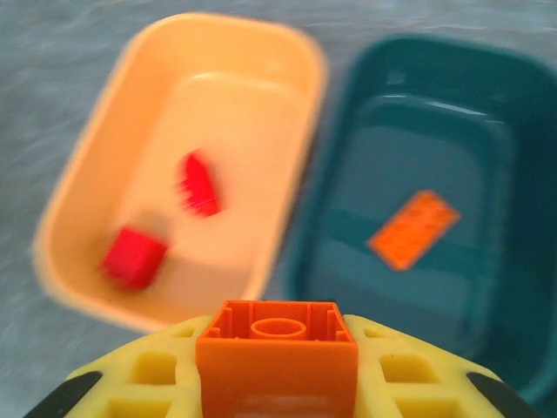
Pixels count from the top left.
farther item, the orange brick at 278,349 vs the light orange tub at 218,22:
light orange tub
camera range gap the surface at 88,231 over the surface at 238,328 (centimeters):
18.6
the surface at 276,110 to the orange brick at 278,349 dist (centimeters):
28.3
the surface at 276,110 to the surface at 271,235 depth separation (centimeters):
9.8
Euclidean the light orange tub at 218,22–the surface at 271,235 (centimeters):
18.8
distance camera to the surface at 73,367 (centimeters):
27.0
